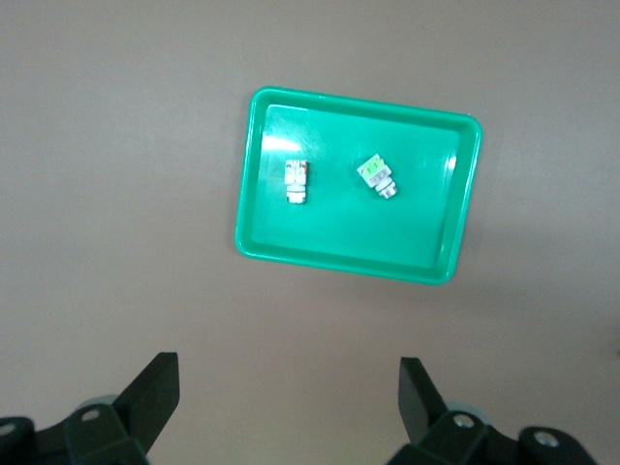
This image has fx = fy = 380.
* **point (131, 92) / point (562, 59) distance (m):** 0.638
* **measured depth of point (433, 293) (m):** 0.601
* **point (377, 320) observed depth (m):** 0.610
